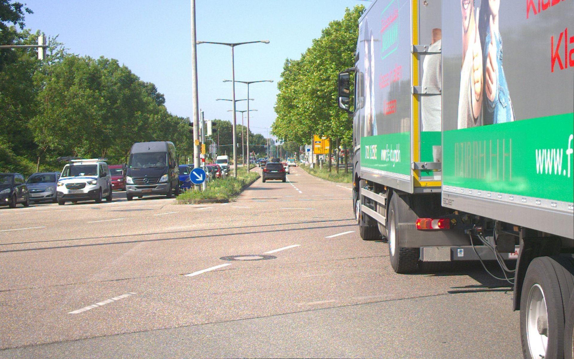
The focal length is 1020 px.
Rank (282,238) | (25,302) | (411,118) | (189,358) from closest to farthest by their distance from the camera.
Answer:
(189,358) < (411,118) < (25,302) < (282,238)

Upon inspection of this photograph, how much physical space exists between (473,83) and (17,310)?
5469 millimetres

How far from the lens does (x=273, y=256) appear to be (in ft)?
51.5

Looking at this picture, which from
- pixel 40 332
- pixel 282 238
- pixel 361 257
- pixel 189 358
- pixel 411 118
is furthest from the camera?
pixel 282 238

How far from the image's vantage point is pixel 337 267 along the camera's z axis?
547 inches

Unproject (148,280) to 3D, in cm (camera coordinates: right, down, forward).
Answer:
(-173, 132, 1298)

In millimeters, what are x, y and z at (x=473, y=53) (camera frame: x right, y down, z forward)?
(1483, -957, 8061)

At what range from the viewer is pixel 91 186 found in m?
42.5

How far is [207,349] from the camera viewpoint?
833 cm

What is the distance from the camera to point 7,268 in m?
14.8

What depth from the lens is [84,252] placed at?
670 inches

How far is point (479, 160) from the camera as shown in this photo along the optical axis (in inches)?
308

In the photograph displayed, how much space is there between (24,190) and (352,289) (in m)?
31.6

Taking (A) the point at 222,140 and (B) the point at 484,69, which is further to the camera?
(A) the point at 222,140

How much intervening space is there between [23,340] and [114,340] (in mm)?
849

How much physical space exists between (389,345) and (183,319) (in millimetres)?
2450

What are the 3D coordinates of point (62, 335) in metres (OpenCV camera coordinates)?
(-1.99, 1.41, 9.15)

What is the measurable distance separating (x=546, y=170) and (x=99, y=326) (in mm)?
5059

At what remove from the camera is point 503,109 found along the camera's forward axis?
709 cm

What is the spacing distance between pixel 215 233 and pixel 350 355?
40.6 ft

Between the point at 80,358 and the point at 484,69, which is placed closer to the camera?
the point at 484,69

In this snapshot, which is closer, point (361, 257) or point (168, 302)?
point (168, 302)

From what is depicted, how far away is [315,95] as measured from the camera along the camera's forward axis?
7880 centimetres
